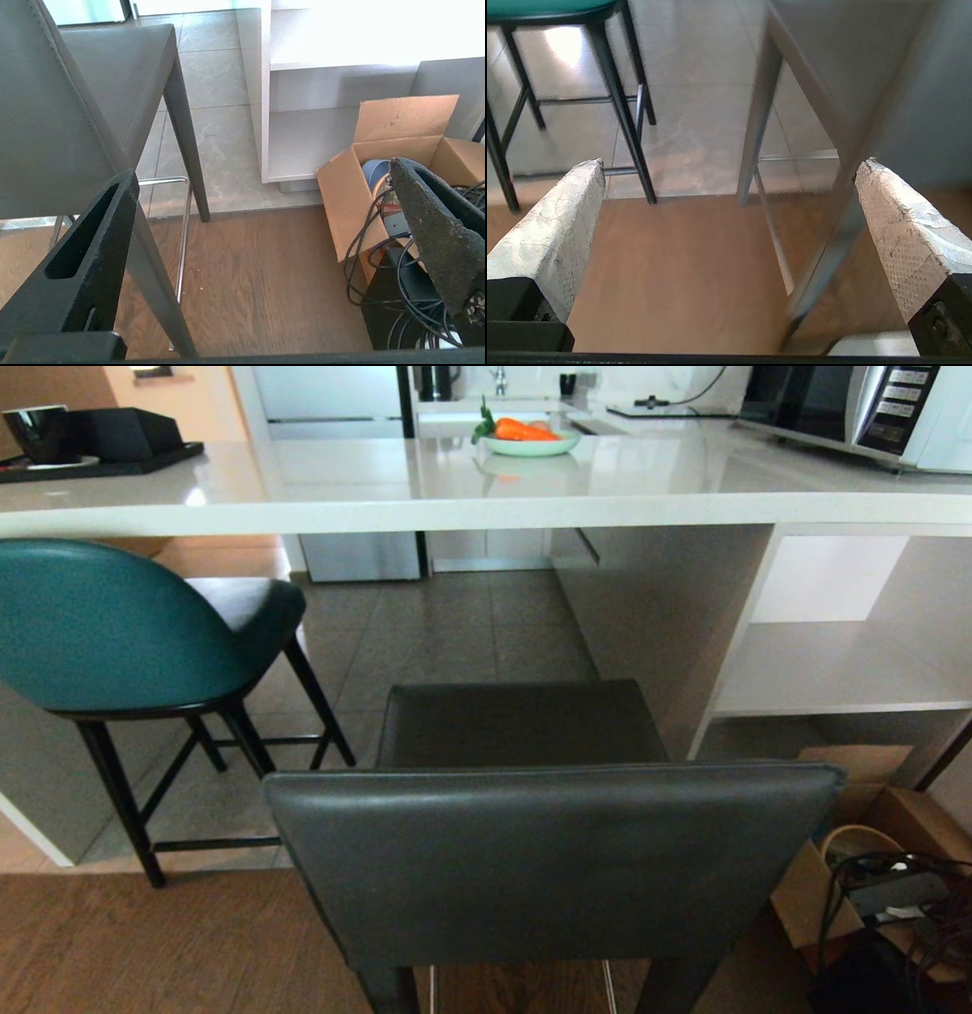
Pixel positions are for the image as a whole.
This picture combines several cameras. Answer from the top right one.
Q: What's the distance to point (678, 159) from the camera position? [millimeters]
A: 1101
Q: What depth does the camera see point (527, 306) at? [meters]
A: 0.069
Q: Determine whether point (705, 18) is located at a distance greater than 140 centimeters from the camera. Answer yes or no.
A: Yes
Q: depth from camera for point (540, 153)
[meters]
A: 1.050
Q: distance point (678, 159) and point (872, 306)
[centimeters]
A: 70.1
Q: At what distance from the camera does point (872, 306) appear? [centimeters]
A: 83.5
